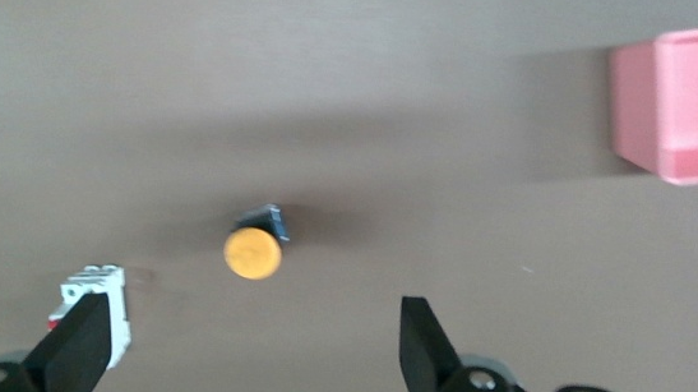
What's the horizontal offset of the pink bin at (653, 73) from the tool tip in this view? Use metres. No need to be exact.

Right 0.28 m.

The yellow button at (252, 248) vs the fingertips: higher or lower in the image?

Higher.

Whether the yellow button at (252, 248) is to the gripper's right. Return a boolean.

False

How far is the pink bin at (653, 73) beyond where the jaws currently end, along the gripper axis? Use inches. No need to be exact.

8 in.

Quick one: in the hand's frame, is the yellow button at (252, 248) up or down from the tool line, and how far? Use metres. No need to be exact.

Down 0.05 m.

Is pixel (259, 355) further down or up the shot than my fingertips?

Down.

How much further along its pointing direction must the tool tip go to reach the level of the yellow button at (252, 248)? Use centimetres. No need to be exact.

20 cm.

